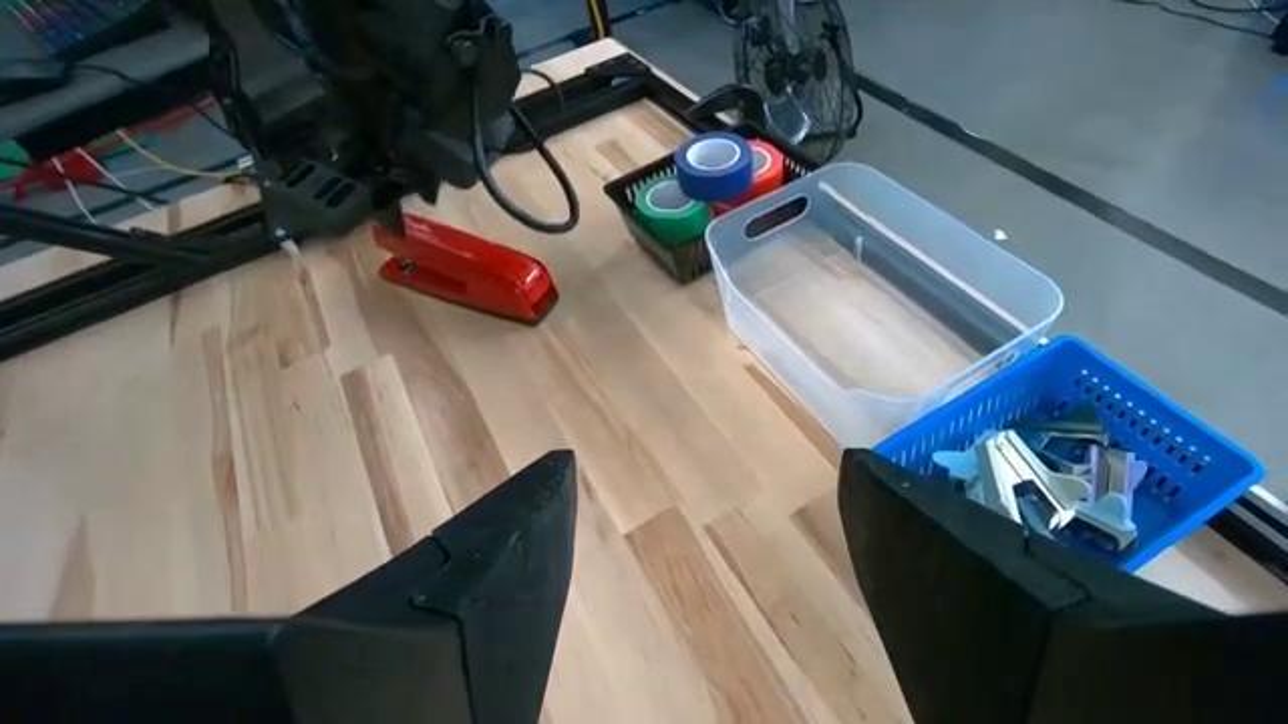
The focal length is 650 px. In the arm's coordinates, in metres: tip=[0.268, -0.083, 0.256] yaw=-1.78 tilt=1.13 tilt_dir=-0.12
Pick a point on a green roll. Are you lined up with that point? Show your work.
Green roll: at (673, 214)
Spot straight below the gripper: below the image
Gap right in the image ~ -0.035 m
Gap up in the image ~ 0.381 m
Image right, in the arm's axes = (cos(yaw), sin(yaw)) = (cos(-1.78), sin(-1.78)) = (-0.208, -0.978)
Image up, in the arm's axes = (-sin(yaw), cos(yaw)) = (0.978, -0.208)
Move = gap right * image right + gap up * image up = -0.035 * (-0.208, -0.978) + 0.381 * (0.978, -0.208) = (0.380, -0.045) m
New position = tip + move = (0.268, -0.083) + (0.380, -0.045) = (0.648, -0.128) m
Distance to move = sqrt(0.380**2 + (-0.045)**2) = 0.383 m
Lined up (within 0.02 m)? 0.383 >= 0.02, so no
